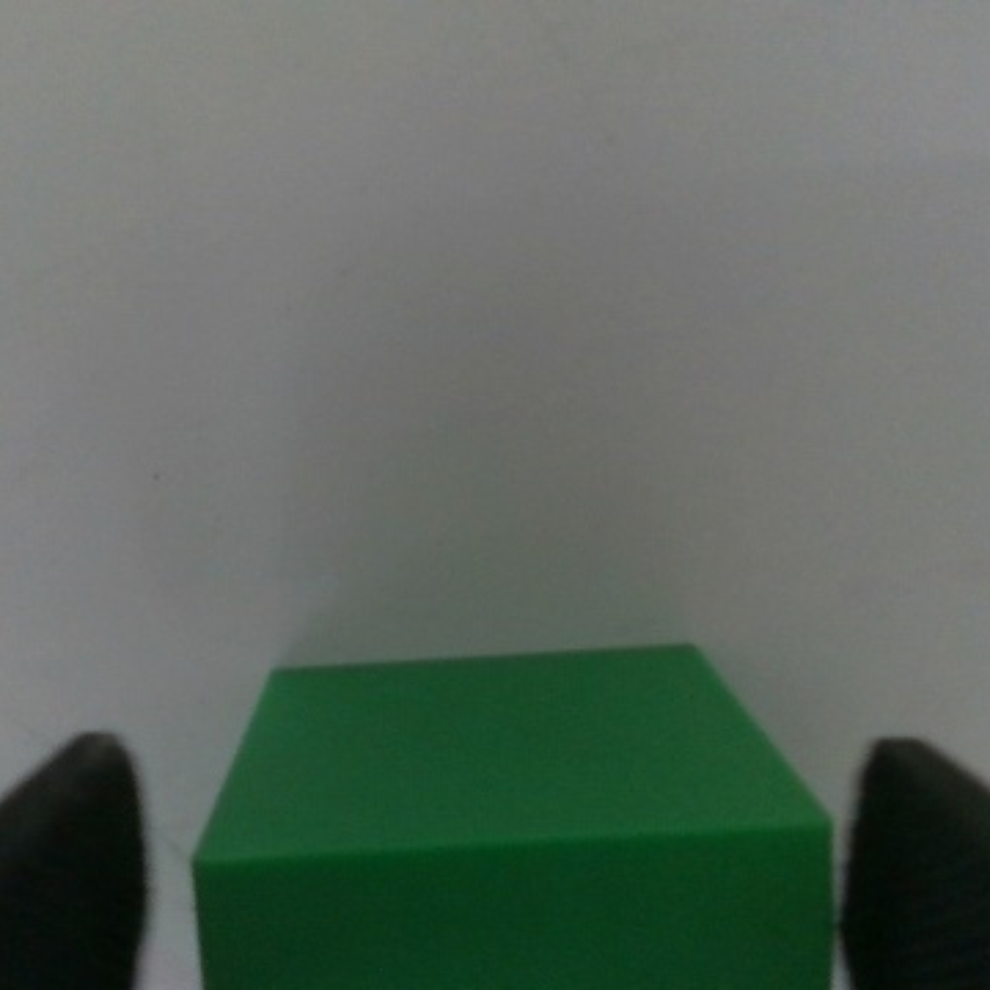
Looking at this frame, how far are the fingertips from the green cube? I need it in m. About 0.013 m
